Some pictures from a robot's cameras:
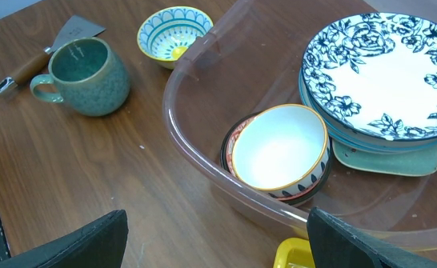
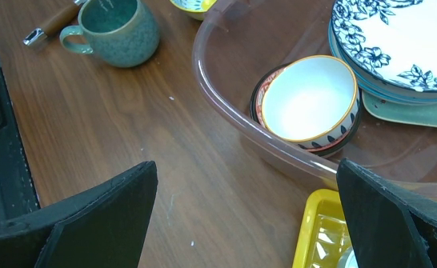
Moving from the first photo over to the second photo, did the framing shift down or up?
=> down
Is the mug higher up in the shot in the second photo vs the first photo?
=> yes
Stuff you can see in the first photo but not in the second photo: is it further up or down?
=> up
